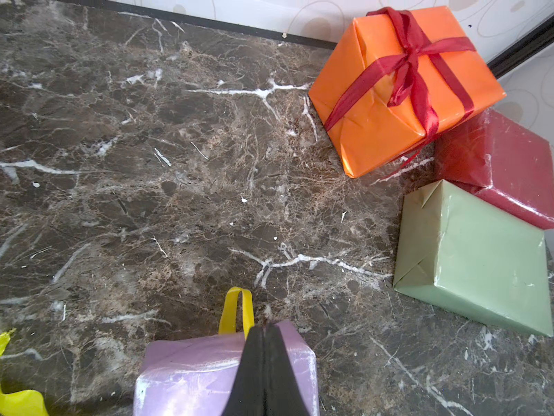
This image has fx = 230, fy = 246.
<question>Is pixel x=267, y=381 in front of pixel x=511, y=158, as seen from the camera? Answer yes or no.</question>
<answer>Yes.</answer>
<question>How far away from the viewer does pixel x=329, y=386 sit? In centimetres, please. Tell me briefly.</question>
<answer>Pixel x=329, y=386 sits 25.8 cm from the camera.</answer>
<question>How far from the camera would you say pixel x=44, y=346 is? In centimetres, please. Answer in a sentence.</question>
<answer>As far as I can tell, pixel x=44, y=346 is 18.7 cm from the camera.</answer>
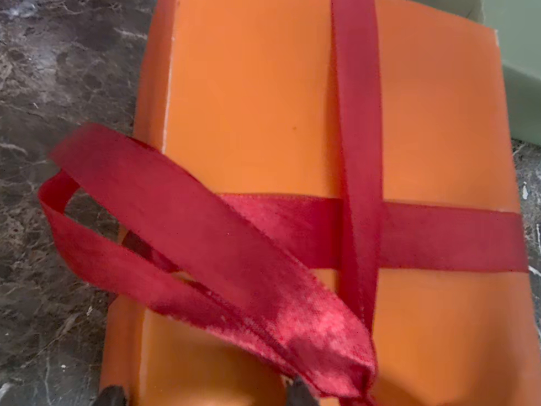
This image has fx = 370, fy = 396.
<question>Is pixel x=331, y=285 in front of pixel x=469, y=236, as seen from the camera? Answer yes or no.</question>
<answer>Yes.</answer>
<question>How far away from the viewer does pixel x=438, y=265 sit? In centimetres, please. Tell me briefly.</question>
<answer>Pixel x=438, y=265 sits 13.1 cm from the camera.</answer>
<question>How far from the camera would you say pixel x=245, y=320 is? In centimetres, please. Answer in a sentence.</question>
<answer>As far as I can tell, pixel x=245, y=320 is 8.8 cm from the camera.</answer>
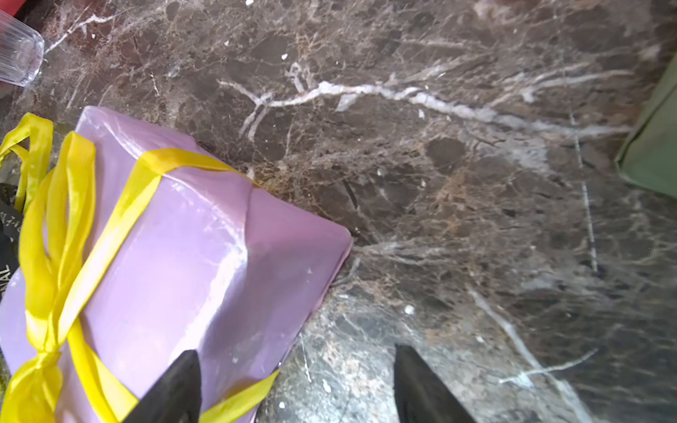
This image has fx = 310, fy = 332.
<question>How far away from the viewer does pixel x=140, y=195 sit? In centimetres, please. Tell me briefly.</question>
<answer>Pixel x=140, y=195 sits 11.7 cm from the camera.</answer>
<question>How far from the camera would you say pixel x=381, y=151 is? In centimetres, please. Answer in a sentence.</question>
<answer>As far as I can tell, pixel x=381, y=151 is 16.5 cm from the camera.</answer>
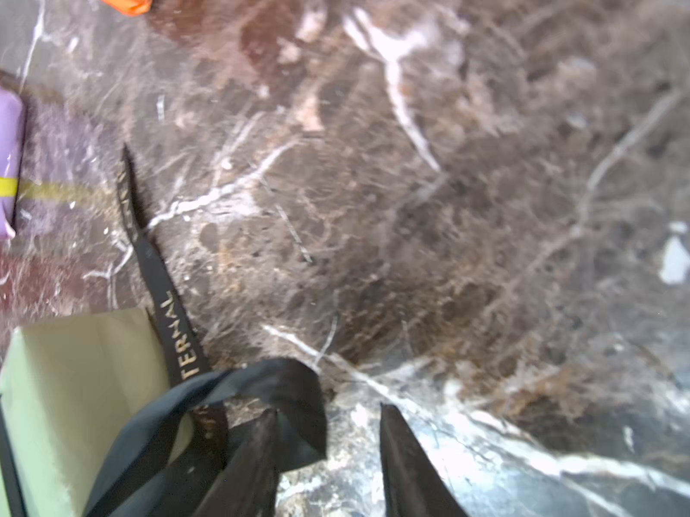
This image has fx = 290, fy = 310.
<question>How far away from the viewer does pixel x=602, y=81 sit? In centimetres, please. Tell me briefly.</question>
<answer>Pixel x=602, y=81 sits 8.7 cm from the camera.</answer>
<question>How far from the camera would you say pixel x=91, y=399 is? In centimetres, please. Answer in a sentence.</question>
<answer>As far as I can tell, pixel x=91, y=399 is 13.9 cm from the camera.</answer>
